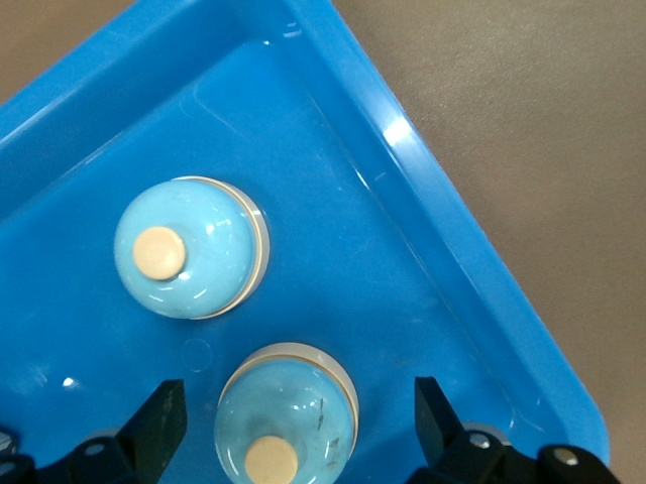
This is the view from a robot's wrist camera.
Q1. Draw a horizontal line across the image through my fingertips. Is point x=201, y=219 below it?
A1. No.

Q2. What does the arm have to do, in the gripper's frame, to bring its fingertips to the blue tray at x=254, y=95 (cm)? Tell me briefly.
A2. 2.2 centimetres left, 12.6 centimetres up and 3.2 centimetres forward.

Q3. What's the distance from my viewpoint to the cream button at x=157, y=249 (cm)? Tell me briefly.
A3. About 14.4 centimetres.

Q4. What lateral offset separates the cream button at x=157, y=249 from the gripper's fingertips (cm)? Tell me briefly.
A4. Probably 5.1 centimetres left.

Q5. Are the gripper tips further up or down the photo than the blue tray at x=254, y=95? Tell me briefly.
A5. The gripper tips are further down in the photo.

